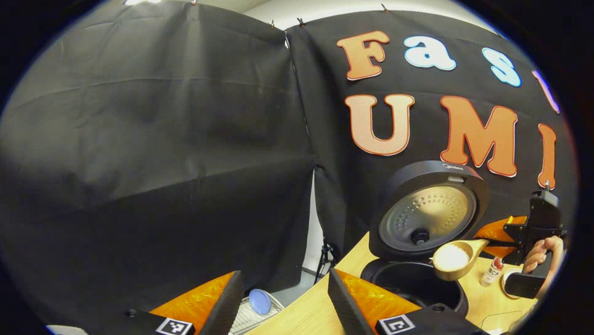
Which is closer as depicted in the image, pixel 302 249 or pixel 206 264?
pixel 206 264

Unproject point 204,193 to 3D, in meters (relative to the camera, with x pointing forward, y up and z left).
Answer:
(0.557, -0.087, 0.286)

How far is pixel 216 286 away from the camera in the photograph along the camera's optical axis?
9.8 cm

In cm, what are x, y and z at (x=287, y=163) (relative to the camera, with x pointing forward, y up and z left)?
(89.5, 2.1, 4.4)

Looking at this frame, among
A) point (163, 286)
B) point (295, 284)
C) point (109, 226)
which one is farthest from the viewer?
point (295, 284)

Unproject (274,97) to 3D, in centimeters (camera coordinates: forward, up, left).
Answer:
(87.7, 37.8, 9.7)

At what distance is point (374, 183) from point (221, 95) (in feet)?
2.563

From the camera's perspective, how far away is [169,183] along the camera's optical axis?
1.507 feet

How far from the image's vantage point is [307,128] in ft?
3.606

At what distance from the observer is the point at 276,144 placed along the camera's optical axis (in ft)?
2.806

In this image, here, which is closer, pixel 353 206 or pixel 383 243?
pixel 383 243

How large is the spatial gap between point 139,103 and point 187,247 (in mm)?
528

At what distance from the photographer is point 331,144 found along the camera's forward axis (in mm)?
1065

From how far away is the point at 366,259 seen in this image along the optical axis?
24.46 inches

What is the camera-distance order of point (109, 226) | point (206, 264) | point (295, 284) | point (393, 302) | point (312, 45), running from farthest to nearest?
point (295, 284), point (312, 45), point (206, 264), point (109, 226), point (393, 302)

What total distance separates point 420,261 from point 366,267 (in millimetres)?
134

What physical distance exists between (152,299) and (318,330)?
56.9 centimetres

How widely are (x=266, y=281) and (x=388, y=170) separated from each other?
1001 millimetres

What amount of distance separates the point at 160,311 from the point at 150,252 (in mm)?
539

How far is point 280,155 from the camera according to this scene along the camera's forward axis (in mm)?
876

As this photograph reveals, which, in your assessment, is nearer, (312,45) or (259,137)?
(259,137)

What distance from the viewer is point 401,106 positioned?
731 mm

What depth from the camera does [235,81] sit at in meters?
0.690
